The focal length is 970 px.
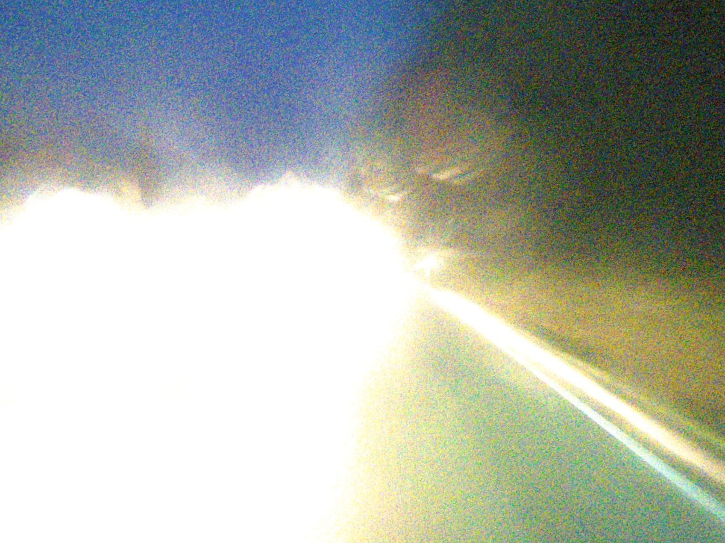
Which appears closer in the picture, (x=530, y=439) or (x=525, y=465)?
(x=525, y=465)

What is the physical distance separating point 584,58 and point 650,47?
6.55 feet

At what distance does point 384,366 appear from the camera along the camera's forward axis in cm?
1268

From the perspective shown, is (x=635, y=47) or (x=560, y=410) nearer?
(x=560, y=410)

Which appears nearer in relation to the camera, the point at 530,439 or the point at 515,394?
the point at 530,439

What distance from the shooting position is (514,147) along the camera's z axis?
45303mm

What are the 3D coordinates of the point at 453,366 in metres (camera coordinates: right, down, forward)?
(1.21, 1.20, 12.86)

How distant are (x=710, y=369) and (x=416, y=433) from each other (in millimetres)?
4891

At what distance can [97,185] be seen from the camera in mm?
11632

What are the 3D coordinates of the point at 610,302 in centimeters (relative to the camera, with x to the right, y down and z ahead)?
(495, 59, 1921)

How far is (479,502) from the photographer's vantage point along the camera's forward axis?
6.08m

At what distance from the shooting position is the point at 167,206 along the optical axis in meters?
12.0

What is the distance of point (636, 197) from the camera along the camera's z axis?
26323mm

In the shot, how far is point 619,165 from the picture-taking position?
97.2ft

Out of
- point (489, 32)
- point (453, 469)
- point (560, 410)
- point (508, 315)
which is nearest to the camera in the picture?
point (453, 469)

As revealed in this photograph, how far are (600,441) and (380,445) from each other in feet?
6.02

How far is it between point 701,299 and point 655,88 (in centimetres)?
1254

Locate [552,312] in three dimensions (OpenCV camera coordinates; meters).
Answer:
(4.15, 0.86, 21.14)

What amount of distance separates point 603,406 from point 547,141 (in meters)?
28.8

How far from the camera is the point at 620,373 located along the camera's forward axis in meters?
11.6

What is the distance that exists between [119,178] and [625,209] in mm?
20633

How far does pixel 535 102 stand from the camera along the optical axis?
36.7 m

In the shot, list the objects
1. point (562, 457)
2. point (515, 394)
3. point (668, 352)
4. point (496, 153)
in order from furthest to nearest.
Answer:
1. point (496, 153)
2. point (668, 352)
3. point (515, 394)
4. point (562, 457)
